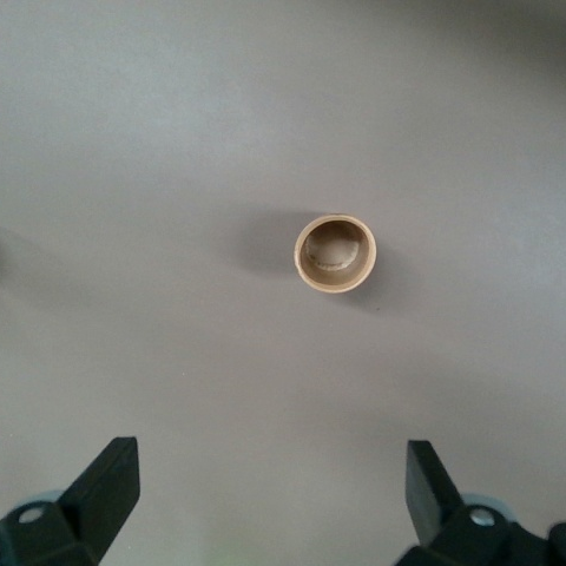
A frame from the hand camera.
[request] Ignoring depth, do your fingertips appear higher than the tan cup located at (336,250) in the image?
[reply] No.
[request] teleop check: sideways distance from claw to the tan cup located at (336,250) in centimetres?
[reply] 5.2 centimetres to the right.
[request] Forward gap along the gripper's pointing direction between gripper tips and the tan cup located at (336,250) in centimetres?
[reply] The tan cup located at (336,250): 42.0 centimetres.
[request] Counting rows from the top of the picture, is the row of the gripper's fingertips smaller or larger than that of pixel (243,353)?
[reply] The row number is larger for the gripper's fingertips.
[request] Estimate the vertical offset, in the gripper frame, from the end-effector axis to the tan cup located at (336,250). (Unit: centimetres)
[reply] Approximately 5.5 centimetres up.
